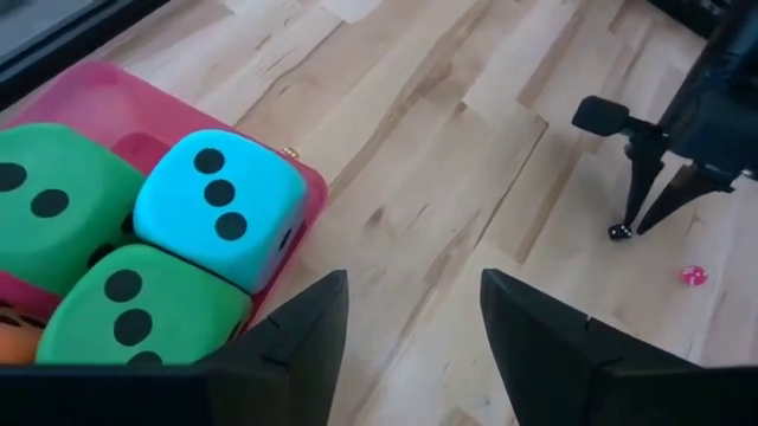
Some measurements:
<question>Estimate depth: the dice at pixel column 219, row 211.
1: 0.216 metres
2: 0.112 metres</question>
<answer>1</answer>
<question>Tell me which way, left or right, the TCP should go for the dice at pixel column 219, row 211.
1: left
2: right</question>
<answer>1</answer>
